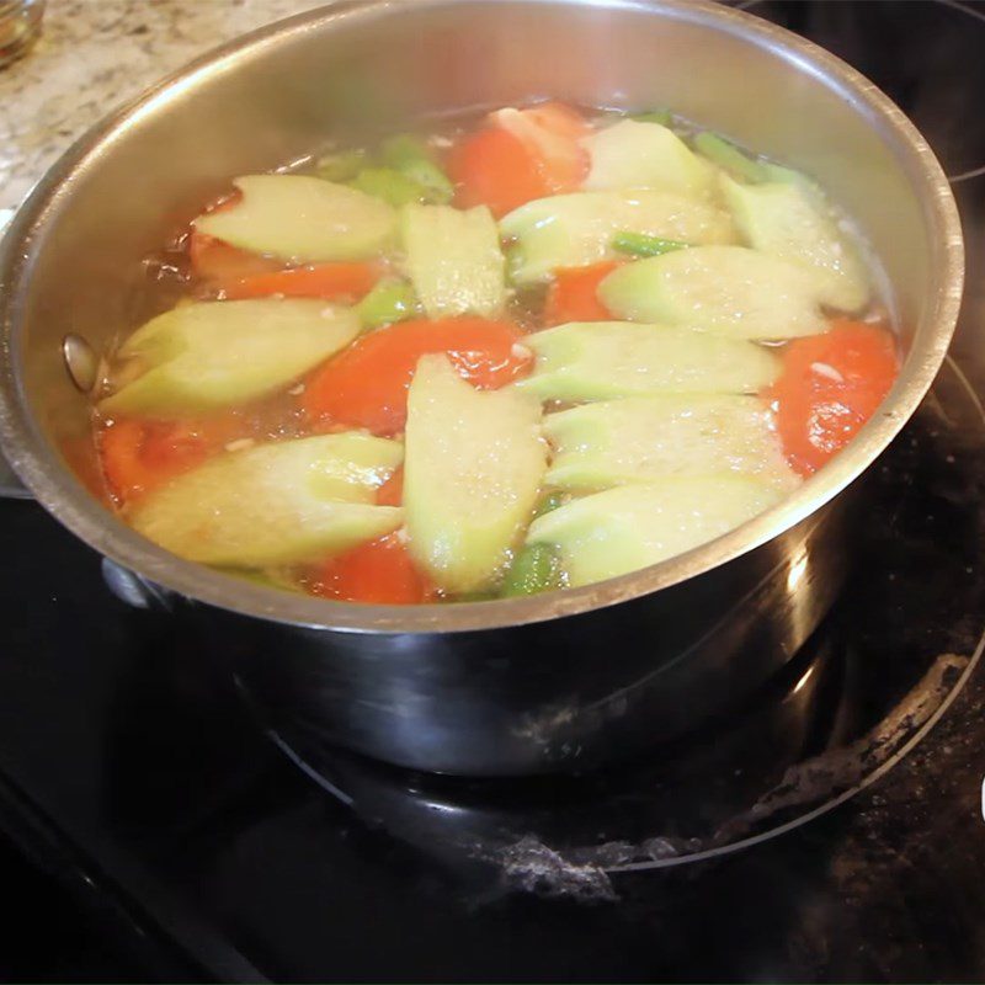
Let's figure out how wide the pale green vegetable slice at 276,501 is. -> About 3.1 centimeters.
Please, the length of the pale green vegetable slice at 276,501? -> About 6.9 centimeters.
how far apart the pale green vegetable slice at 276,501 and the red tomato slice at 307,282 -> About 9.4 centimeters.
